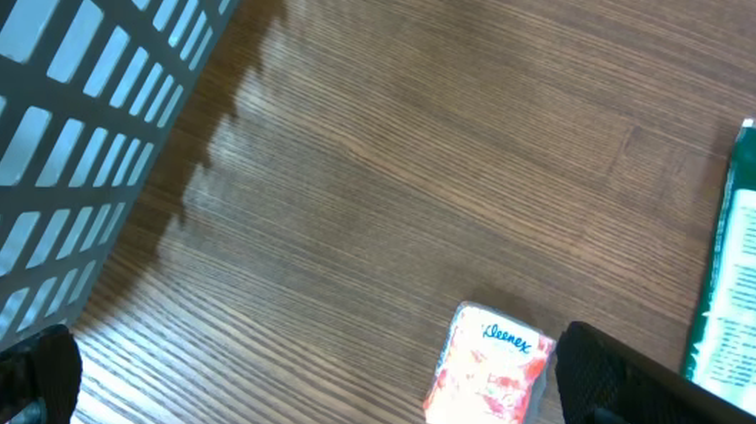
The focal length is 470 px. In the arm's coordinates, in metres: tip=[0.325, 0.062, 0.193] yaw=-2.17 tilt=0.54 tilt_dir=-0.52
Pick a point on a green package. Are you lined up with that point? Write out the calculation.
Green package: at (730, 354)
Spot straight below the gripper: (334, 264)
Gap right in the picture ≈ 0.231 m
Gap up in the picture ≈ -0.048 m
Picture right, in the arm's axes = (cos(yaw), sin(yaw)) = (cos(-2.17), sin(-2.17)) = (-0.564, -0.826)
Picture up, in the arm's axes = (-sin(yaw), cos(yaw)) = (0.826, -0.564)
Move = gap right × picture right + gap up × picture up = 0.231 × (-0.564, -0.826) + (-0.048) × (0.826, -0.564) = (-0.170, -0.164) m
Target = tip + move = (0.325, 0.062) + (-0.170, -0.164) = (0.155, -0.102) m
Distance to move = √((-0.170)² + (-0.164)²) = 0.236 m
Lined up (within 0.02 m)? 0.236 ≥ 0.02, so no
